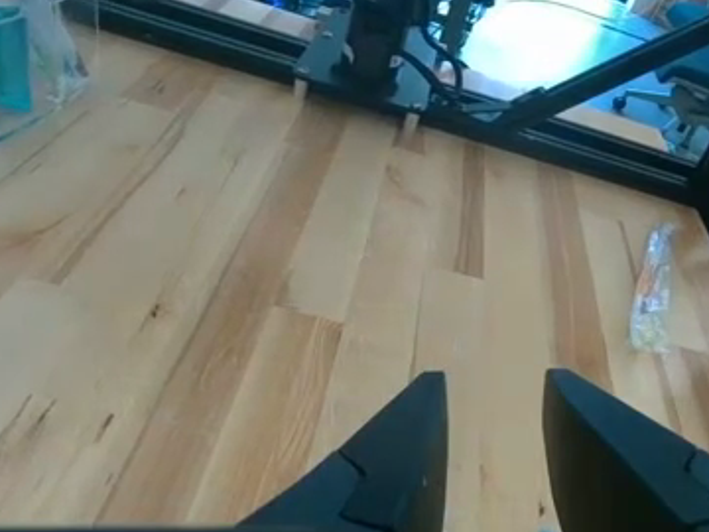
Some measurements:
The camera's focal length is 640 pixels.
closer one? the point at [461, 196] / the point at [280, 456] The point at [280, 456].
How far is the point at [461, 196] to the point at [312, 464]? 293 mm.
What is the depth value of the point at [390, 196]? 511 mm.
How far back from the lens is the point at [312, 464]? 311 mm.
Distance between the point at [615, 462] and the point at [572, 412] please 15 mm.
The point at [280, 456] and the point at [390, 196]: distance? 256 mm.
